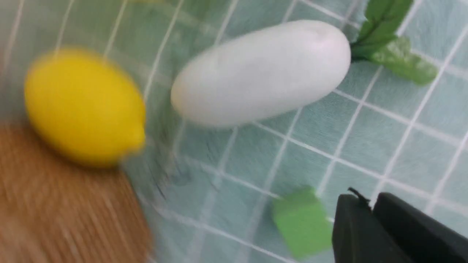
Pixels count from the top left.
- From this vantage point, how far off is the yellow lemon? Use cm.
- 22.4cm
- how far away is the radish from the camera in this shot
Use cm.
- 21.3cm
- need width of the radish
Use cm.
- 6.0cm
